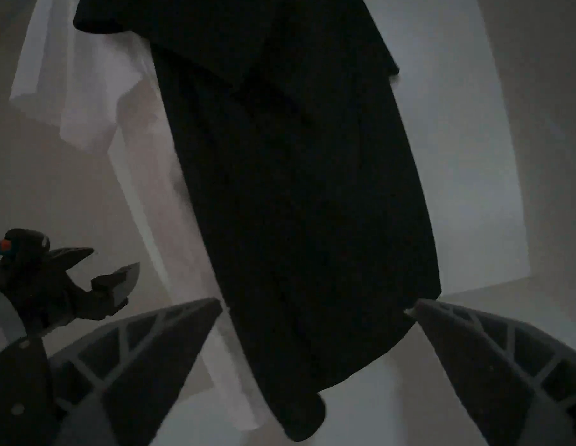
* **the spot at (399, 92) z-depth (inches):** 24
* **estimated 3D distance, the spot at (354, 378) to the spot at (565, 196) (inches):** 20
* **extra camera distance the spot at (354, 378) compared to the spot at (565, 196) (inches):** 5
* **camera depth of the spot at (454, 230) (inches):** 26
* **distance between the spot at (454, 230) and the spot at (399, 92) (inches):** 13
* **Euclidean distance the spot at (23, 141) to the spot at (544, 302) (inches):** 47
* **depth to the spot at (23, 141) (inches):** 25
